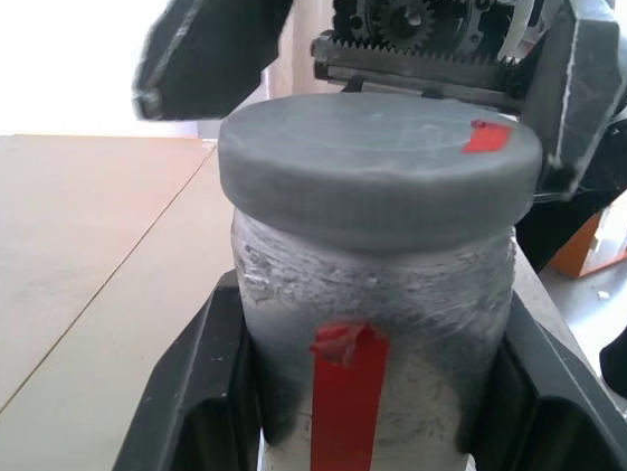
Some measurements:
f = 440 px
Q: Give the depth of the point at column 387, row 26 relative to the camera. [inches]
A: 5 in.
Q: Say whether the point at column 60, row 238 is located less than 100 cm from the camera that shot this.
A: Yes.
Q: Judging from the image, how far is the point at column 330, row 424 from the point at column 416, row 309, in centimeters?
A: 2 cm.
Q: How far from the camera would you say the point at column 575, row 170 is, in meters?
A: 0.06 m.
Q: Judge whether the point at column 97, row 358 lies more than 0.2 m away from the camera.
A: Yes.
